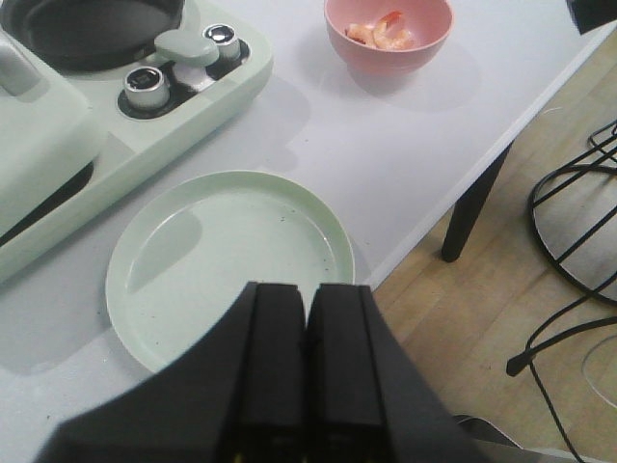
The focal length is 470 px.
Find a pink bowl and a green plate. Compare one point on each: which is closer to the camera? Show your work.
Pink bowl: at (427, 18), depth ≈ 52.5 cm
Green plate: at (224, 231), depth ≈ 39.6 cm
Compare the depths: 39.6 < 52.5
Closer to the camera: green plate
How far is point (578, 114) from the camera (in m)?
1.717
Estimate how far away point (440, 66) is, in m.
0.538
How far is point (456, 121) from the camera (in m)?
0.489
